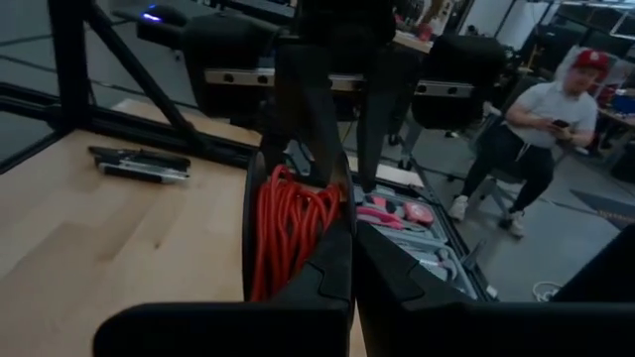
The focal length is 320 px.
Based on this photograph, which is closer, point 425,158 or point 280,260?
point 280,260

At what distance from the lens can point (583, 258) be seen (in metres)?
2.382

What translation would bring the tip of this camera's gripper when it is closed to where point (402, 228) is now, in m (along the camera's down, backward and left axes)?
(0.070, -0.485, -0.141)

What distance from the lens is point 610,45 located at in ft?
13.869

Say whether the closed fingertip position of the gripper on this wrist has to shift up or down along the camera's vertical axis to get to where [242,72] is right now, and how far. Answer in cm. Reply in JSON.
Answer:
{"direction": "up", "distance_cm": 8.3}

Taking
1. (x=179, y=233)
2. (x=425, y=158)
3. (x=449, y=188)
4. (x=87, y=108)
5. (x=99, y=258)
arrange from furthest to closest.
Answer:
(x=425, y=158)
(x=449, y=188)
(x=87, y=108)
(x=179, y=233)
(x=99, y=258)

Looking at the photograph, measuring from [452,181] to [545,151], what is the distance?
78.6 cm

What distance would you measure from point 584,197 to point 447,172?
5.552 feet

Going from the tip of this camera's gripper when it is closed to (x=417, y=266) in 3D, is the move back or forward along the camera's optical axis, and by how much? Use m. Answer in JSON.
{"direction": "back", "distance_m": 0.037}

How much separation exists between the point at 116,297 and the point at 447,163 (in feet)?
10.563

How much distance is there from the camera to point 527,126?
7.138 ft

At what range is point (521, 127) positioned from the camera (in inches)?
87.01

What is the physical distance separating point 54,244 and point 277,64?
1.264 feet

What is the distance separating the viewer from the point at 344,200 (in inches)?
4.60

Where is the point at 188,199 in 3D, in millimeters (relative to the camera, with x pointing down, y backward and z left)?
(31, -518, 213)

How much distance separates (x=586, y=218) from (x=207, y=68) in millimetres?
3904

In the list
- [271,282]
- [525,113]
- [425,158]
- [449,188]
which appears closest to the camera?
[271,282]

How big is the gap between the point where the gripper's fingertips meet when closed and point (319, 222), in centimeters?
1.2

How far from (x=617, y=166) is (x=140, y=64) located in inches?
226.30

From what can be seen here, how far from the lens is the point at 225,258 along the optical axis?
442mm

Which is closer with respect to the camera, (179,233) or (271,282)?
(271,282)

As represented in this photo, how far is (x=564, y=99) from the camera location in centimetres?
210.2

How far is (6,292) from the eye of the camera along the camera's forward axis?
1.062 ft

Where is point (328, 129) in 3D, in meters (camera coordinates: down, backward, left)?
(-0.026, -0.165, -0.004)

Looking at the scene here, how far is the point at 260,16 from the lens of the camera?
3.095ft

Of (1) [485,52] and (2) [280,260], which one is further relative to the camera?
(1) [485,52]

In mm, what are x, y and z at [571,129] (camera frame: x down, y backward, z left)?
(-332, -2077, -1634)
